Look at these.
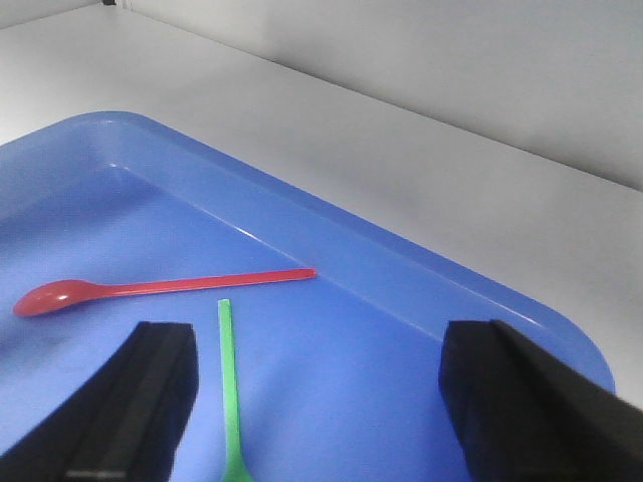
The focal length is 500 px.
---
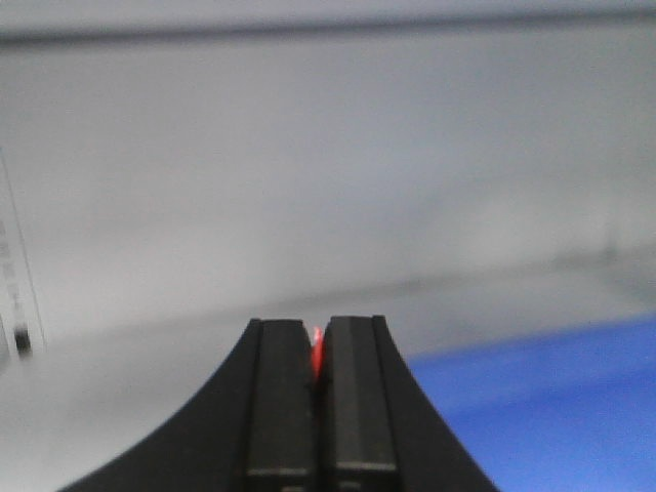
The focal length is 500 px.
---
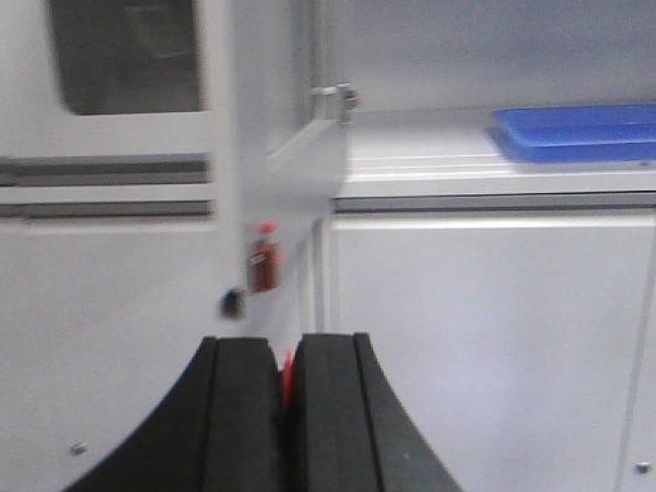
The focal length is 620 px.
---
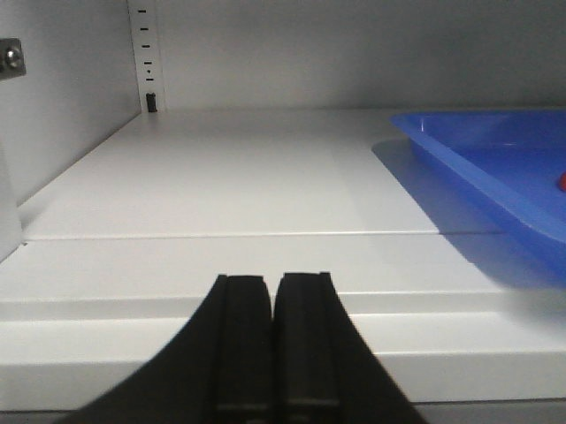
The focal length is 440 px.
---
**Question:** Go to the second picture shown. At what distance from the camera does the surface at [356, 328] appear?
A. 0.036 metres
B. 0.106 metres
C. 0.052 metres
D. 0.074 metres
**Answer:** B.

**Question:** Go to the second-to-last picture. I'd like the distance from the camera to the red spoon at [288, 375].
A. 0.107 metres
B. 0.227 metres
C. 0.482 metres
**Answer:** A.

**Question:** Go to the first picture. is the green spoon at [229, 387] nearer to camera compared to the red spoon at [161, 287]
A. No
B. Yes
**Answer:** B.

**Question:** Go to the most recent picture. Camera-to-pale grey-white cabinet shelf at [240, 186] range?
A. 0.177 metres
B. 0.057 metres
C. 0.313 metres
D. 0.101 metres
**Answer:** C.

